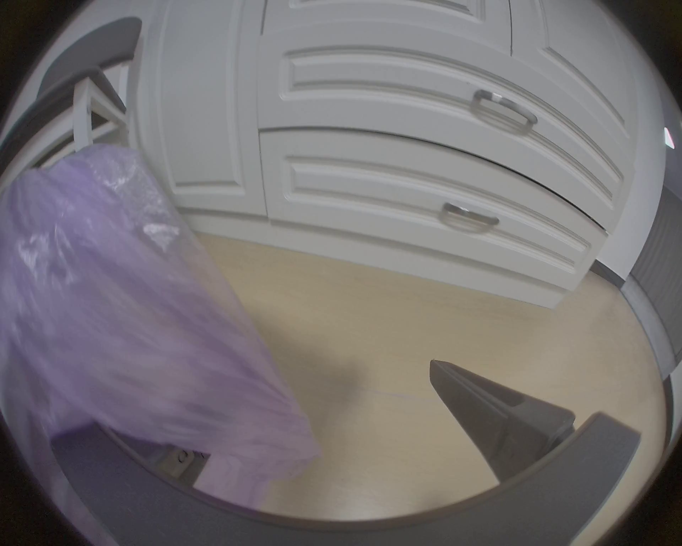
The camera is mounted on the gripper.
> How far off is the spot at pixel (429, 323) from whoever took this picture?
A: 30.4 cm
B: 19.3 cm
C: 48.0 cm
A
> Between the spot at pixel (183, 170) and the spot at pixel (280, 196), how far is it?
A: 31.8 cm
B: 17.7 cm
A
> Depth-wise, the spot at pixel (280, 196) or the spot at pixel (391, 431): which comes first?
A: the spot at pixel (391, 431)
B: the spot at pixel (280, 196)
A
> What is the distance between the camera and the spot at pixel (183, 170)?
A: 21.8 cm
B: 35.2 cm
B
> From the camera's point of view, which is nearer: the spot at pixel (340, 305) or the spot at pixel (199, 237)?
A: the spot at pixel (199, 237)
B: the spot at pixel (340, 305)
B
